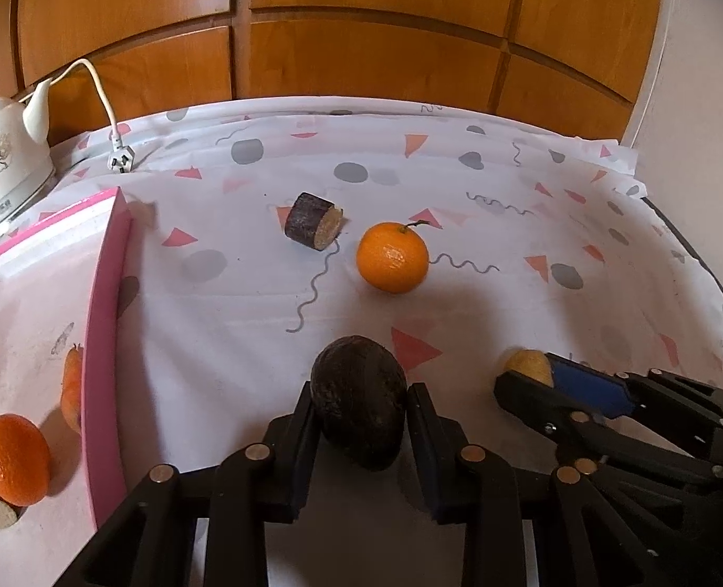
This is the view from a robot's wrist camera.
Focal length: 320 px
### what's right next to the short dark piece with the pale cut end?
an orange fruit with a stem

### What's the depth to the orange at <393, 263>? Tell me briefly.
It's roughly 16.7cm from the lens.

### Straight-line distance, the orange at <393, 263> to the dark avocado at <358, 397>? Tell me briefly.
approx 8.9cm

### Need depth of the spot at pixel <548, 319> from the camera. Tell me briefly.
It's about 18.1cm away.

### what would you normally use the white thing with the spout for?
boiling or pouring water

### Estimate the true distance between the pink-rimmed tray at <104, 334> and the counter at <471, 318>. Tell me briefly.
roughly 19.3cm

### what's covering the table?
a white cloth with colorful shapes

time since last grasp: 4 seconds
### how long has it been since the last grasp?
it's been 4 seconds since the last grasp.

